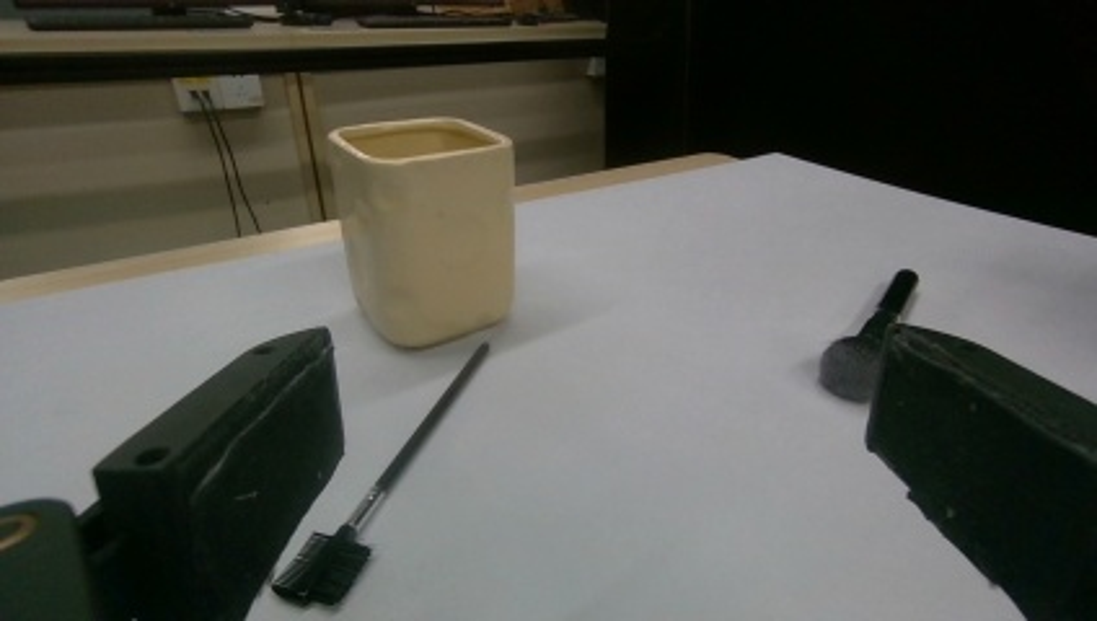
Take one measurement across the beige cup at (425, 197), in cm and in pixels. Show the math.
Real size ≈ 13.3 cm
Opposite edges: (418, 119), (438, 340)
Size in the image = √((438 - 418)² + (340 - 119)²) = 222 px
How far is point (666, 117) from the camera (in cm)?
151.8
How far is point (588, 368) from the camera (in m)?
0.307
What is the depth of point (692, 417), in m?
0.274
